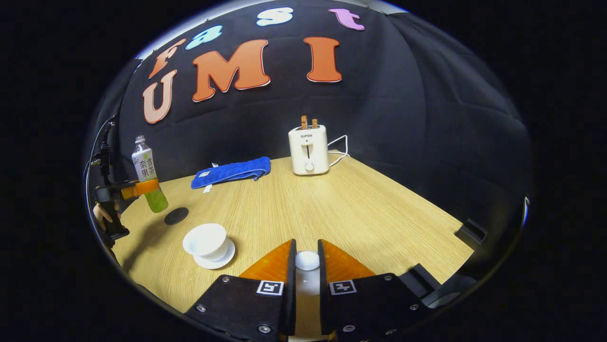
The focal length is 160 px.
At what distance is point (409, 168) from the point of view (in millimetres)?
674

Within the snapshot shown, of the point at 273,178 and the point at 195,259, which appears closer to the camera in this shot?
the point at 195,259

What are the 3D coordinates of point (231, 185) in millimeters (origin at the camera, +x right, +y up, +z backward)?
(-278, -42, -538)

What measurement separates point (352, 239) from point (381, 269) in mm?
83

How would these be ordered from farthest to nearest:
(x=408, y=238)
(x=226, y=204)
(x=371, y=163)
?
(x=371, y=163) > (x=226, y=204) > (x=408, y=238)

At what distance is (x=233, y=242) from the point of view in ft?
0.72

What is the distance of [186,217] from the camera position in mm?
324

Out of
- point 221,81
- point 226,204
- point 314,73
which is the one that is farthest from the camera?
point 314,73

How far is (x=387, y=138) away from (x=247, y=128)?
0.73m

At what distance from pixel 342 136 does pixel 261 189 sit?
1.935ft

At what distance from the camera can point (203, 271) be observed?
0.16 meters

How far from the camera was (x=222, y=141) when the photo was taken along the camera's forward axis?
0.67 metres

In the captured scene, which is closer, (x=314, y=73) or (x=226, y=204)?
(x=226, y=204)

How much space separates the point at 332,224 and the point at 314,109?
0.66 meters

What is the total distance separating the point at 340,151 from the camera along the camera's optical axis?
2.872 ft

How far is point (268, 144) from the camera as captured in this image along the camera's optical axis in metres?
0.75

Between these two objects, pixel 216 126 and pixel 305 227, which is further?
pixel 216 126

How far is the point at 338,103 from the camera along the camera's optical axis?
2.355 feet

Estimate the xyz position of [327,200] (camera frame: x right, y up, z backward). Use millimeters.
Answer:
(58, -70, -365)

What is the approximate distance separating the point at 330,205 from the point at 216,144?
0.66m

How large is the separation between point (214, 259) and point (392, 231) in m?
0.30

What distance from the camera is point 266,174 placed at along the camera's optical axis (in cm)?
61.2

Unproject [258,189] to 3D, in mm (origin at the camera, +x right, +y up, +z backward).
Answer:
(-147, -53, -477)
